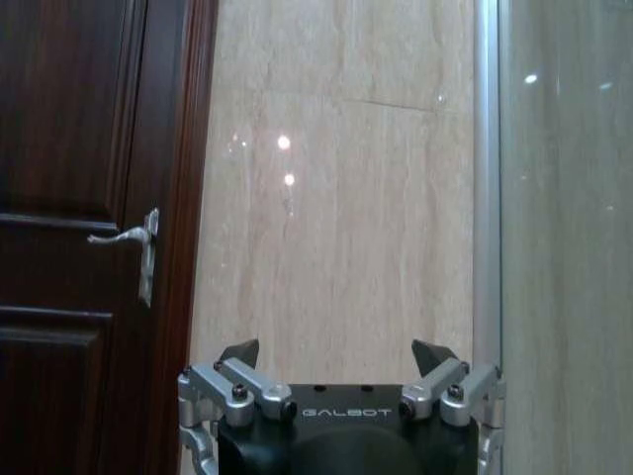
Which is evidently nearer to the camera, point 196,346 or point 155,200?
point 196,346

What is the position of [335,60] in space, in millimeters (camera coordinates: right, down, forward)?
(25, -263, 613)

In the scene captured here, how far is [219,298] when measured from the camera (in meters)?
0.554

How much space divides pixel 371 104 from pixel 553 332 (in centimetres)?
46.6

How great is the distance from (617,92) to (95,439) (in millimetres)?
1157

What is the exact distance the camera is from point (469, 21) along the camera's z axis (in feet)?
2.117

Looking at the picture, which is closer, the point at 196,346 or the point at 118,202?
the point at 196,346

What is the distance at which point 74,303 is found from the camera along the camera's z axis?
2.049 ft

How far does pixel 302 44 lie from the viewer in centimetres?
61.1

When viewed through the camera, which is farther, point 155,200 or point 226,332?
point 155,200

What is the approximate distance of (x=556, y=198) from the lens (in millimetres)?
617

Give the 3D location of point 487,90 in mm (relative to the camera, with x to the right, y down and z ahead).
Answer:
(311, -217, 603)

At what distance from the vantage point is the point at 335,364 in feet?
1.841

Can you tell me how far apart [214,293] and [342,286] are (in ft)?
0.742

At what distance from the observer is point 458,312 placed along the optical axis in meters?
0.588

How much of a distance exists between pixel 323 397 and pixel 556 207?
2.183 ft

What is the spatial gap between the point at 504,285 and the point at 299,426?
57.0 centimetres

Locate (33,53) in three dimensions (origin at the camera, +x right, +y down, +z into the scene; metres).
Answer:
(-0.607, -0.297, 0.663)

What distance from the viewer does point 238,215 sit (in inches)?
22.46

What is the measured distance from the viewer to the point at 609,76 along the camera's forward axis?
65.3cm

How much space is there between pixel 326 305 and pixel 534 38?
573 millimetres
